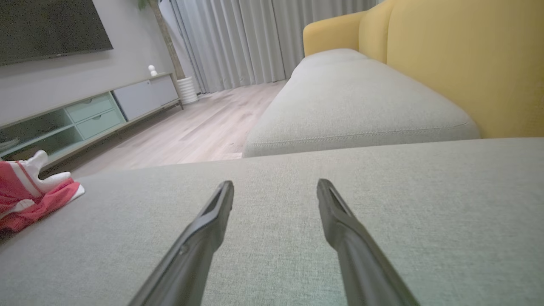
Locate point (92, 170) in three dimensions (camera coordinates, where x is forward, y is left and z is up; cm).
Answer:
(157.8, 139.0, -0.3)

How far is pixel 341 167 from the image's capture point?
28.6cm

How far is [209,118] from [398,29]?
1.756 meters

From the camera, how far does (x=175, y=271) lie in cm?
6.1

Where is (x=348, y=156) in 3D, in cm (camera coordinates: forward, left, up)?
(31.7, -11.6, 2.1)

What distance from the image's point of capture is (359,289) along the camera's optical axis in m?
0.063

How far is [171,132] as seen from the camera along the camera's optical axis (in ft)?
6.722

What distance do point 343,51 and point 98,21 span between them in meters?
2.533

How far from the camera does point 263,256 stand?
0.180m

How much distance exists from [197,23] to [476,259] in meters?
4.128

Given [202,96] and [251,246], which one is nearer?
[251,246]

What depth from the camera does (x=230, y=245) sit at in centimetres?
19.7

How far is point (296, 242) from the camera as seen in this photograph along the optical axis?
0.609 feet

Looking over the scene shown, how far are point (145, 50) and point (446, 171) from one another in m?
3.476

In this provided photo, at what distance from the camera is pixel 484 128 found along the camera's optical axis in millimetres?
444

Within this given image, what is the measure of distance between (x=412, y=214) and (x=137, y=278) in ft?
0.845

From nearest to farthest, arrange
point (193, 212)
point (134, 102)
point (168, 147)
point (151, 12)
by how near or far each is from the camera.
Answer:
point (193, 212)
point (168, 147)
point (134, 102)
point (151, 12)

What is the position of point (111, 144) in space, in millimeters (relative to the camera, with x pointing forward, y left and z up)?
(2119, 1648, 267)

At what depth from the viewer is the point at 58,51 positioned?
1744 mm

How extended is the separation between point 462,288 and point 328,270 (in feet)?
0.283

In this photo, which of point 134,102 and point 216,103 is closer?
point 134,102

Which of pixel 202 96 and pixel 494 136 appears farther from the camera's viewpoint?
pixel 202 96

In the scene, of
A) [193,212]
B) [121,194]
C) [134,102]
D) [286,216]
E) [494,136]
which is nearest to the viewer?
[286,216]
